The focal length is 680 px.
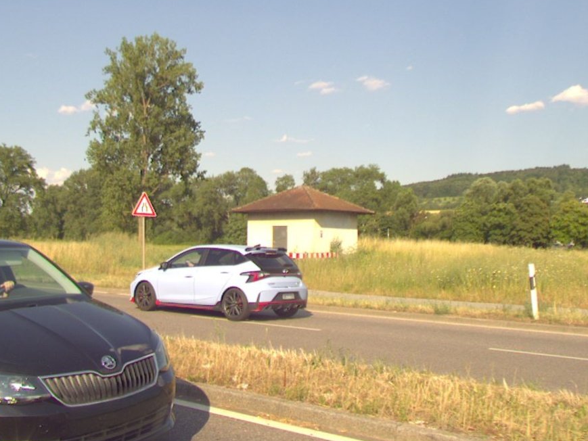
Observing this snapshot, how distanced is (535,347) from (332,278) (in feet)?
11.7

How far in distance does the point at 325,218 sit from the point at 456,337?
91.1ft

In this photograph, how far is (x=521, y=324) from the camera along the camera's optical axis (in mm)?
13287

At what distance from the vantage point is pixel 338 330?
39.6 ft

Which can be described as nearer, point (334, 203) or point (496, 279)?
point (496, 279)

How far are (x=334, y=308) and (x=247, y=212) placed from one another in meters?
28.3

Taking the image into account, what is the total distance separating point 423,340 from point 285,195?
30.5 m

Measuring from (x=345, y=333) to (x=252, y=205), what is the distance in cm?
2963

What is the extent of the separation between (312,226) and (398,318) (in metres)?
23.6

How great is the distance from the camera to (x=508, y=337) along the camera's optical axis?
12011mm

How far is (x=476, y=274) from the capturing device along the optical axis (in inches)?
929

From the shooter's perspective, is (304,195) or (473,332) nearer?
(473,332)

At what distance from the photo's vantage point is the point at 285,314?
472 inches

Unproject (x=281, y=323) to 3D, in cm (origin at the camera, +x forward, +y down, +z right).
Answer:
(1205, 179, -23)

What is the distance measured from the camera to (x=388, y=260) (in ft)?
110

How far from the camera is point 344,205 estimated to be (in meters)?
41.5

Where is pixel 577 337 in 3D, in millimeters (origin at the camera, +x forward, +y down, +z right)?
(12256, 1958, 4852)

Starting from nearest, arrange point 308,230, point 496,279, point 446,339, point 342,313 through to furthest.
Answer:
point 446,339 < point 342,313 < point 496,279 < point 308,230

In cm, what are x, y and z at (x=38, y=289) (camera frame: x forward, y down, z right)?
(528, 54, -207)

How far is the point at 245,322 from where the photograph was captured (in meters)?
13.1

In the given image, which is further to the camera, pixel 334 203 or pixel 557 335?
pixel 334 203

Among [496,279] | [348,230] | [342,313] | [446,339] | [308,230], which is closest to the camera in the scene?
[446,339]

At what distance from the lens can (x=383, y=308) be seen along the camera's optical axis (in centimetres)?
1531
